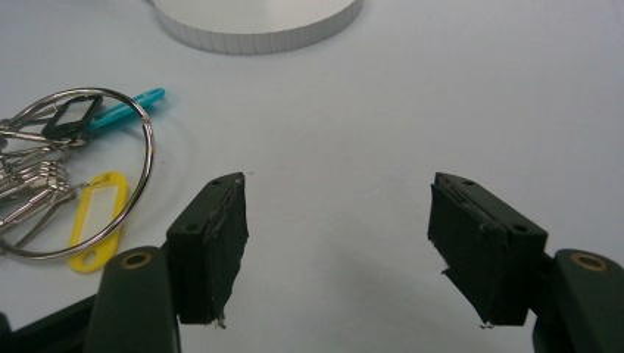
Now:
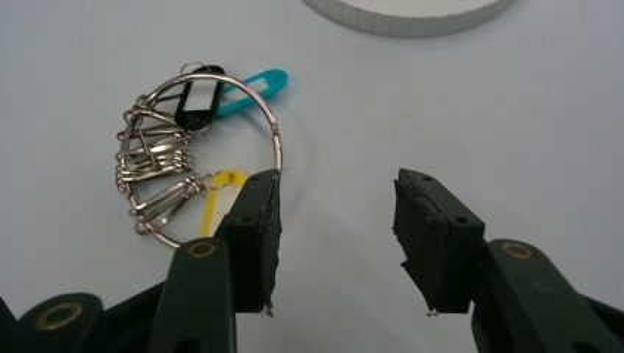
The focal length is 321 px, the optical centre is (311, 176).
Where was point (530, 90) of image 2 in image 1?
[378, 71]
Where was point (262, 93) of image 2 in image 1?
[140, 104]
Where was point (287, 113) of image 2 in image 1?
[168, 121]
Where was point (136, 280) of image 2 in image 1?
out of view
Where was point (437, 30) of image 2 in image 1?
[294, 42]
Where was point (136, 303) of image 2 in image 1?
on the gripper
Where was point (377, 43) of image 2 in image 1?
[246, 60]
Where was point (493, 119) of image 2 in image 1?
[353, 95]
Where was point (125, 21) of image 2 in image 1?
[1, 76]
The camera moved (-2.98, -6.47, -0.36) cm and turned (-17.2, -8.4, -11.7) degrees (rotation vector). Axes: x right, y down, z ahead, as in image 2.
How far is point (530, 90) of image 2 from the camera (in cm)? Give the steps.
In image 1: (378, 71)
Lens distortion: small
With the camera's turn undone = (378, 71) rotated by (17.2, 8.4, 11.7) degrees = (480, -34)
Disparity in y = -34 - 90 = -124 px
Pixels from centre = -34 - 176 = -210 px
Depth = (focal length · move down - pixels from centre · move ahead) / disparity = (321 · (-6.47) - (-210) · (-0.36)) / (-124) = (-2076.87 - 75.6) / (-124) = -2152.47 / (-124) = 17.4 cm
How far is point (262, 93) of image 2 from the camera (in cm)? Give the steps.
In image 1: (140, 104)
Lens distortion: small
With the camera's turn undone = (140, 104) rotated by (17.2, 8.4, 11.7) degrees = (207, -32)
Disparity in y = -32 - 93 = -125 px
Pixels from centre = -32 - 176 = -208 px
Depth = (focal length · move down - pixels from centre · move ahead) / disparity = (321 · (-6.47) - (-208) · (-0.36)) / (-125) = (-2076.87 - 74.88) / (-125) = -2151.75 / (-125) = 17.2 cm
